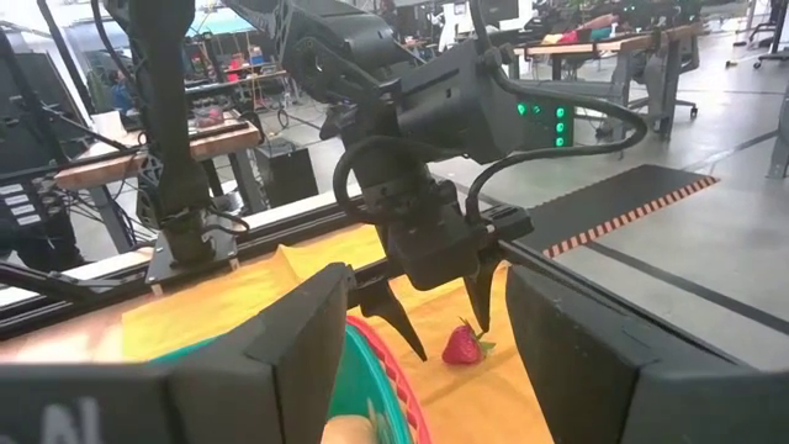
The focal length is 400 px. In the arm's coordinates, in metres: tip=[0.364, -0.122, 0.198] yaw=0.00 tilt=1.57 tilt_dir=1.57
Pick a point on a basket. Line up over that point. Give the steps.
Basket: at (371, 384)
Where the gripper would land: below the image
Gap right in the image ≈ -0.046 m
Gap up in the image ≈ 0.104 m
Image right, in the arm's axes = (cos(yaw), sin(yaw)) = (cos(0.00), sin(0.00)) = (1.000, 0.000)
Image up, in the arm's axes = (-sin(yaw), cos(yaw)) = (0.000, 1.000)
Move = gap right · image right + gap up · image up = -0.046 · (1.000, 0.000) + 0.104 · (0.000, 1.000) = (-0.046, 0.104) m
Goal = tip + move = (0.364, -0.122) + (-0.046, 0.104) = (0.318, -0.018) m
Distance to move = √((-0.046)² + 0.104²) = 0.114 m
Lined up to begin with (within 0.02 m)? 0.114 ≥ 0.02, so no
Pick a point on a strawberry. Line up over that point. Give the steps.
Strawberry: at (466, 350)
Where the gripper would land: below the image
Gap right in the image ≈ 0.023 m
Gap up in the image ≈ 0.192 m
Image right, in the arm's axes = (cos(yaw), sin(yaw)) = (cos(0.00), sin(0.00)) = (1.000, 0.000)
Image up, in the arm's axes = (-sin(yaw), cos(yaw)) = (0.000, 1.000)
Move = gap right · image right + gap up · image up = 0.023 · (1.000, 0.000) + 0.192 · (0.000, 1.000) = (0.023, 0.192) m
Goal = tip + move = (0.364, -0.122) + (0.023, 0.192) = (0.387, 0.070) m
Distance to move = √(0.023² + 0.192²) = 0.193 m
Lined up to begin with (within 0.02 m)? 0.193 ≥ 0.02, so no
